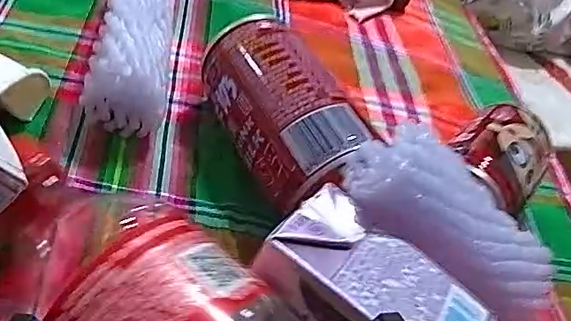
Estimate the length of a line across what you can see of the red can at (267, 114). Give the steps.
True size ≈ 4.6 cm
Edge pixels: (233, 138), (329, 71)
Size in pixels = √((329 - 233)² + (138 - 71)²) = 117 px
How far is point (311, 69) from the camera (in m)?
0.208
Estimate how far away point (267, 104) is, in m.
0.198
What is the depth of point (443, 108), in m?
0.311
